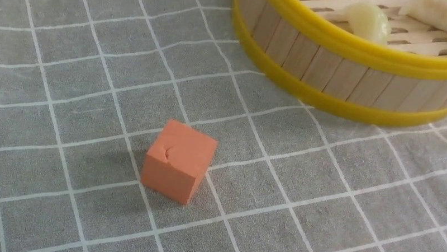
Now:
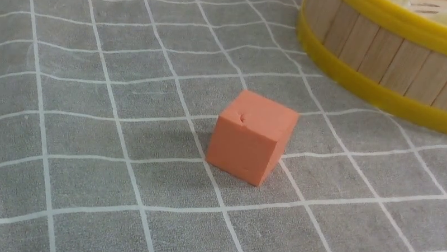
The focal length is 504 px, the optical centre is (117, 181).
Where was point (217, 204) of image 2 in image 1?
[150, 228]
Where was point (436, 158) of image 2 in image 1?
[345, 154]
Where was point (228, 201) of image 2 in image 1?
[159, 224]
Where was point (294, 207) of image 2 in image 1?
[215, 223]
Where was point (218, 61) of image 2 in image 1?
[154, 64]
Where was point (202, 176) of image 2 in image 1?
[137, 200]
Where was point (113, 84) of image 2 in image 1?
[54, 104]
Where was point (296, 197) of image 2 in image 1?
[217, 212]
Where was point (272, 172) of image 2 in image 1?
[199, 188]
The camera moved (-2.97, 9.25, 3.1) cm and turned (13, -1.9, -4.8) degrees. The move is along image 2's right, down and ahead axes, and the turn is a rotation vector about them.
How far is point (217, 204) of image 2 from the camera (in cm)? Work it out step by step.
Match in image 1: (150, 228)
Lens distortion: small
Corrected for the turn = (150, 228) rotated by (-13, 1.9, 4.8) degrees = (160, 352)
Parallax in y = 352 - 204 = 148 px
Pixels from centre = 352 - 181 = 171 px
Depth = (focal length * move down - pixels from centre * move ahead) / parallax = (504 * 9.25 - 171 * 3.1) / 148 = (4662 - 530.1) / 148 = 4131.9 / 148 = 27.9 cm
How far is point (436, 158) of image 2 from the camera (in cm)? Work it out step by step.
Match in image 1: (345, 154)
Lens distortion: small
Corrected for the turn = (345, 154) rotated by (-13, 1.9, 4.8) degrees = (367, 290)
Parallax in y = 290 - 158 = 132 px
Pixels from centre = 290 - 181 = 109 px
Depth = (focal length * move down - pixels from centre * move ahead) / parallax = (504 * 9.25 - 109 * 3.1) / 132 = (4662 - 337.9) / 132 = 4324.1 / 132 = 32.8 cm
